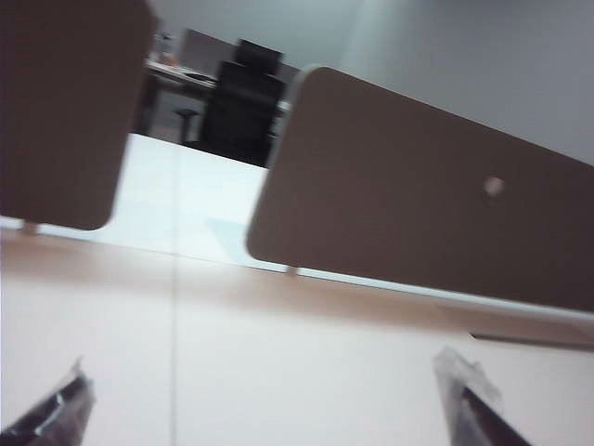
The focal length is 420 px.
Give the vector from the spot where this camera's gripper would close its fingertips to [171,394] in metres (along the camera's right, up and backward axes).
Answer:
(-0.123, -0.131, -0.325)

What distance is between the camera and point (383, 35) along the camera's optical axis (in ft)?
12.12

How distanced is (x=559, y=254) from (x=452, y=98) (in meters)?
1.93

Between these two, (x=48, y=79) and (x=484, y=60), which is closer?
(x=48, y=79)

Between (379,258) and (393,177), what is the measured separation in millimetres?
159

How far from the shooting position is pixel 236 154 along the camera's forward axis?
9.737 feet

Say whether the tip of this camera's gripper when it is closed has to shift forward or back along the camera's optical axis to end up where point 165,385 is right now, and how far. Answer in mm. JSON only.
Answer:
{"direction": "forward", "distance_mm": 335}

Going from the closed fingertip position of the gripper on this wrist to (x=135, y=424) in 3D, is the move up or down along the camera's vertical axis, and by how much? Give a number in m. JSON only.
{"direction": "down", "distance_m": 0.140}

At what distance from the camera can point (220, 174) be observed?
1.17 m

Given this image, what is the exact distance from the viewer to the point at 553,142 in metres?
1.82

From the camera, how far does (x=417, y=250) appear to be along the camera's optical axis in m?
0.79

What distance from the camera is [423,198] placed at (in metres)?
0.74

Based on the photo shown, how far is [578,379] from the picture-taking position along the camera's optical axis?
0.73m

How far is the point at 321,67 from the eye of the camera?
23.61 inches

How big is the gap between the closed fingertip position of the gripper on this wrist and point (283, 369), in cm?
43.6

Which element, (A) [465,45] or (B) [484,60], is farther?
(A) [465,45]

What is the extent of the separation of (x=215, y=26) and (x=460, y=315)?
3834mm

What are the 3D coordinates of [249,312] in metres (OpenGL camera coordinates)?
(-0.079, -0.125, -0.595)

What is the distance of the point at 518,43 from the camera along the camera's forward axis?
2216mm

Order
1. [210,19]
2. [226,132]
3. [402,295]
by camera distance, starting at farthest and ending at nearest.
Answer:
[210,19], [226,132], [402,295]

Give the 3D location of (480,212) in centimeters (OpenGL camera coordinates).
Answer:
(32.7, 2.2, -78.9)

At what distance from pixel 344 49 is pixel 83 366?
426.5 cm

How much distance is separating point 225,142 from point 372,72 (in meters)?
1.56

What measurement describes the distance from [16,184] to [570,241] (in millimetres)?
994

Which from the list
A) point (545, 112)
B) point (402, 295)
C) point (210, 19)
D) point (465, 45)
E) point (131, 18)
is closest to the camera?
point (131, 18)

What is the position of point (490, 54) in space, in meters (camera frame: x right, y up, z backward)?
(1.045, 0.956, -2.387)
